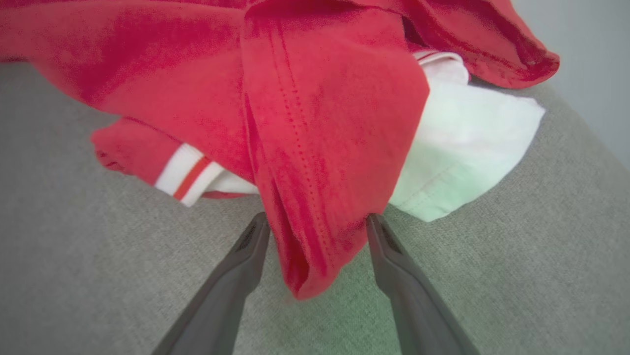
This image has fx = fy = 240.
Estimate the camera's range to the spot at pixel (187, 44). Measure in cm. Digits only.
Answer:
9.6
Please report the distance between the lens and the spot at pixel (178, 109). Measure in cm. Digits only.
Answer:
8.6
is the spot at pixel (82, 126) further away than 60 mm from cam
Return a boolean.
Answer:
true
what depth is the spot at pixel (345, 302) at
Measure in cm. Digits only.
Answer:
12.1
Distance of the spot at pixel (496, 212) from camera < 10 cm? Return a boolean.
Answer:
false
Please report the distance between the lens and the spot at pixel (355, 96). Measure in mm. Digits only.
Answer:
89
